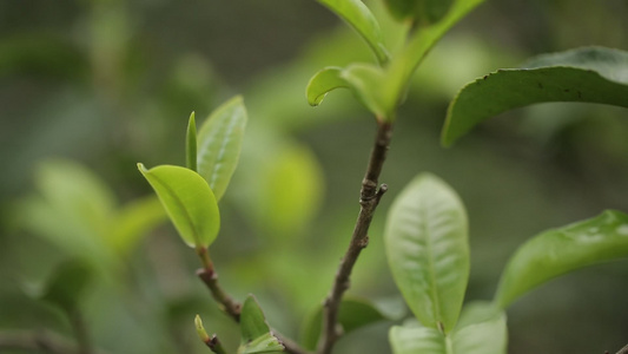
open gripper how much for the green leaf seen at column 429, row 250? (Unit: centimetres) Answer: 2.4
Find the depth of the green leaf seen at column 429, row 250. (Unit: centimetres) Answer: 31.8
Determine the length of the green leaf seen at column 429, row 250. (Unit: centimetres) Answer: 4.5
